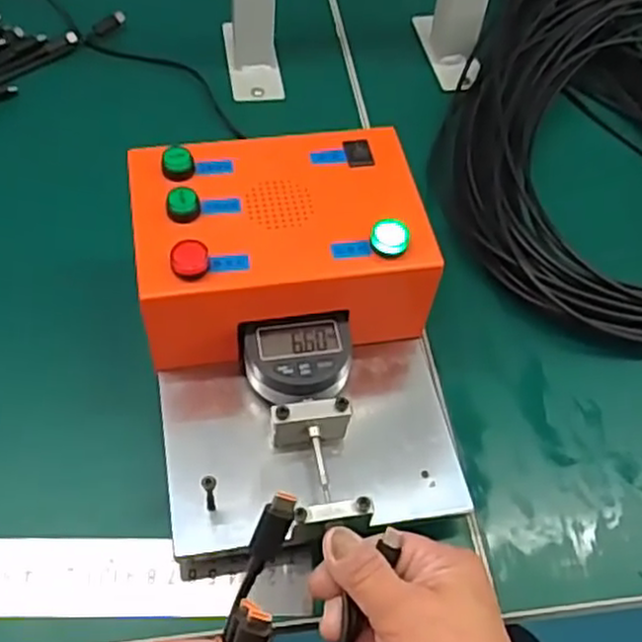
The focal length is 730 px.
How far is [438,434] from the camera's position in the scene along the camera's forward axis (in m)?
0.383

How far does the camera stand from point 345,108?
57.1 cm

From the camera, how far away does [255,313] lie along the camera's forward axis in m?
0.374

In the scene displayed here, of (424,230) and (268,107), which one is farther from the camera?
(268,107)

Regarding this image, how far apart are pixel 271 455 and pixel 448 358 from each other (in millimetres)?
130

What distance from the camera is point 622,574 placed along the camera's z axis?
37.2 centimetres

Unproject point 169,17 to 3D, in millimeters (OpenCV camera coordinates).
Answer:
(-129, -258, 624)

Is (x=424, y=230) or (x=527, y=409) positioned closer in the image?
(x=424, y=230)

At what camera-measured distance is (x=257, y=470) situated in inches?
14.31

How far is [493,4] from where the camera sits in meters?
0.605

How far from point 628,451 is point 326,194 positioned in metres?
0.221

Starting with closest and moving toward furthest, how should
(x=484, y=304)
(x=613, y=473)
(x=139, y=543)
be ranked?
(x=139, y=543)
(x=613, y=473)
(x=484, y=304)

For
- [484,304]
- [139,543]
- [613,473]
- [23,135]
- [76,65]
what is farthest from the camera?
[76,65]

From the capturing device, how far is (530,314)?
45.9cm

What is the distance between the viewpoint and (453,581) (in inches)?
11.85

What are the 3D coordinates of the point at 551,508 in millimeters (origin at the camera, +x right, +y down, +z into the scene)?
(123, 100, 388)

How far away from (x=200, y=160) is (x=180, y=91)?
0.202 m

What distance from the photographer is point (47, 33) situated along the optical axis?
0.586 metres

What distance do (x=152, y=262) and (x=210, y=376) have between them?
7.3 cm

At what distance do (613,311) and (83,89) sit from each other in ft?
1.360

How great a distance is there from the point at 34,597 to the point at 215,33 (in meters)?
0.466

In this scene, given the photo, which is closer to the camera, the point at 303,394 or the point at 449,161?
the point at 303,394

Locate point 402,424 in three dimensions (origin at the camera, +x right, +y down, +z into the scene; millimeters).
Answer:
(43, 55, 386)
